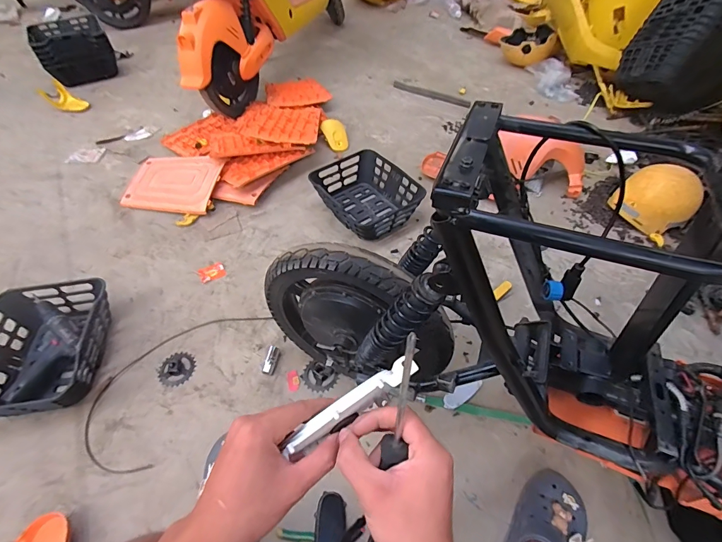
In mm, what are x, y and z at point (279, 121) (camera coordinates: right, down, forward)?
(-317, -583, 1437)

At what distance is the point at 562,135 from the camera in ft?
1.47

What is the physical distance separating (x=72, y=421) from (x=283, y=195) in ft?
2.85

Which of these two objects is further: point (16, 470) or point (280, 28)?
point (280, 28)

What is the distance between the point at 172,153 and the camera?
1.47m

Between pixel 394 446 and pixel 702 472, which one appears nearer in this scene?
pixel 394 446

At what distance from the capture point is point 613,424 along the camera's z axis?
0.62m

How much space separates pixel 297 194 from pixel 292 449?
1.13 m

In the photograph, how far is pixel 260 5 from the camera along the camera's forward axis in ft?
4.94

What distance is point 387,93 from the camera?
1.77 meters

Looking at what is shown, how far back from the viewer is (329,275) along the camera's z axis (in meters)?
0.61

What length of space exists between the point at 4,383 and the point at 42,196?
76.0cm

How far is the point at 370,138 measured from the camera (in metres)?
1.54

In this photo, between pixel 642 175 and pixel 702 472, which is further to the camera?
pixel 642 175

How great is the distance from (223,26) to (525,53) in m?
1.41

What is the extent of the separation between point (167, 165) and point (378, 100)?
973 mm

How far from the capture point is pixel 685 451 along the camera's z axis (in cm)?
50.9

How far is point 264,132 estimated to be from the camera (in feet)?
4.39

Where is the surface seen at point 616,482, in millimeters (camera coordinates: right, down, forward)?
(503, 416, 725)

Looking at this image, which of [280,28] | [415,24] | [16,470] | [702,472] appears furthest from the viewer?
[415,24]

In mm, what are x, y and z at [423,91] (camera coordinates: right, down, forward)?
(303, -862, 1773)

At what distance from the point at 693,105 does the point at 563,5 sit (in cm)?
72.9

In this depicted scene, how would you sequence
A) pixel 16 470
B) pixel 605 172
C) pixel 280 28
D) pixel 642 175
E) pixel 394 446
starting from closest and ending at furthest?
pixel 394 446
pixel 16 470
pixel 642 175
pixel 605 172
pixel 280 28
